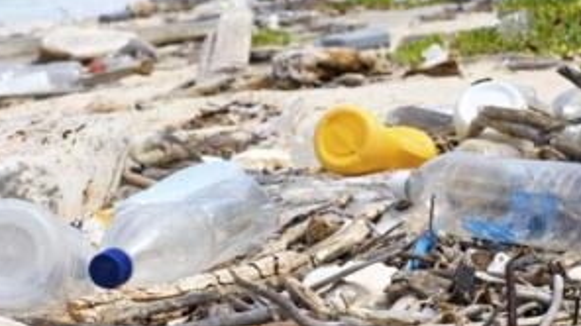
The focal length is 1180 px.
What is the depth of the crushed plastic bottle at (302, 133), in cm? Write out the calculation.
Endpoints: (302, 97), (297, 168)
Physical span ≈ 30.4 cm
Span in pixels = √((302 − 297)² + (168 − 97)²) = 71 px
Distance from the camera = focal length × physical span / span in pixels = 1180 × 30.4 / 71 = 505.2 cm
